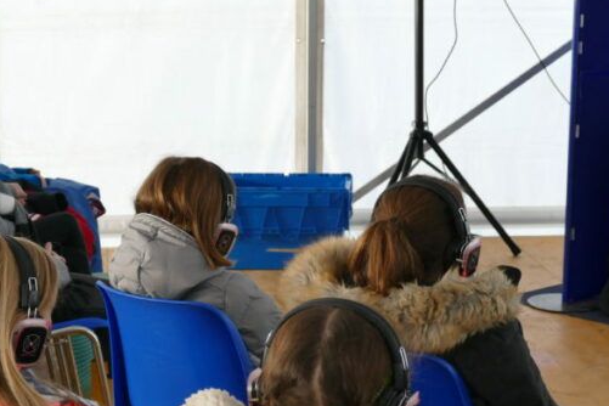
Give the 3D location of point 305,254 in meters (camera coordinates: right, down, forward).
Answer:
(0.00, 0.11, 2.89)

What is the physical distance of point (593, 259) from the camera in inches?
235

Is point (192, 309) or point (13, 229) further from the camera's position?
point (13, 229)

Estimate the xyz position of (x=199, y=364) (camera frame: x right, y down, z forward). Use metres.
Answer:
(-0.24, 0.37, 3.11)

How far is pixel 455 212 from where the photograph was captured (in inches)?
112

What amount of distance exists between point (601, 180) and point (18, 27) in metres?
3.21

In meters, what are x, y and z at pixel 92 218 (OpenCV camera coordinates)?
(-0.85, 0.06, 5.48)

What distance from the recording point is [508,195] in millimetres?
7680

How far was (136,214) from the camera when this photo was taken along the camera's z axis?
3.47 m

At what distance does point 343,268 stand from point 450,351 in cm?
30

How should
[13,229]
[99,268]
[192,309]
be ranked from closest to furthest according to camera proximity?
1. [192,309]
2. [13,229]
3. [99,268]

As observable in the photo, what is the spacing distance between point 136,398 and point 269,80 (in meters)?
4.26

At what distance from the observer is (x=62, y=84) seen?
7.31 m

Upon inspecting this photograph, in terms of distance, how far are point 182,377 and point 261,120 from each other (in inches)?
174

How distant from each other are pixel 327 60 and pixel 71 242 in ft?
9.27

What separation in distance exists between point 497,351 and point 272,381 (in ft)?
2.82

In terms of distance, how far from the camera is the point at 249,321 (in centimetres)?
336

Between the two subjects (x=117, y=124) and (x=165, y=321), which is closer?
(x=165, y=321)

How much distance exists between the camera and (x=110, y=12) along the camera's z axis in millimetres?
7306

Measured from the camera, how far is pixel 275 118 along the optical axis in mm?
7488

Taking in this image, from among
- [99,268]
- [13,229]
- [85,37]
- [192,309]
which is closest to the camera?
[192,309]

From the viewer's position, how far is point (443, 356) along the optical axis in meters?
2.67

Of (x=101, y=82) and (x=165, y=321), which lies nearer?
(x=165, y=321)
